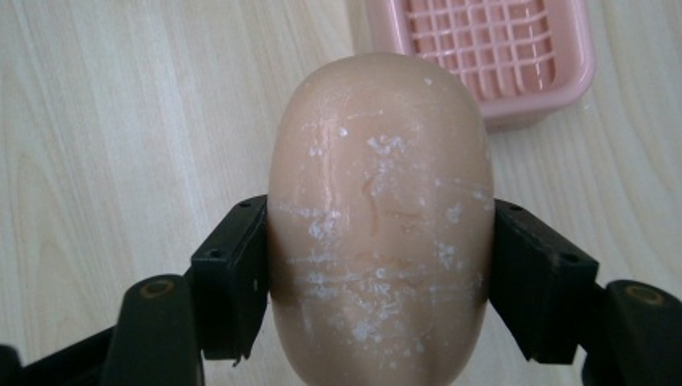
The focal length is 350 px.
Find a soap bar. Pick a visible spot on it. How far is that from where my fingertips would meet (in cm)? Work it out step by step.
Where the fingertips would meet: pixel (368, 213), depth ≈ 11.2 cm
Soap bar: pixel (380, 197), depth ≈ 7.1 cm
Forward = object depth - fingertip depth = 7.1 - 11.2 = -4.1 cm
Right of the fingertips ≈ -0.1 cm
Down from the fingertips ≈ -0.6 cm
Total distance = sqrt(forward^2 + right^2 + down^2) = sqrt((-4.1)^2 + (-0.1)^2 + (-0.6)^2) = 4.1 cm
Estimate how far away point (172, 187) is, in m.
0.171
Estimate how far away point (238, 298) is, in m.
0.067
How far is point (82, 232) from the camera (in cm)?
16.8
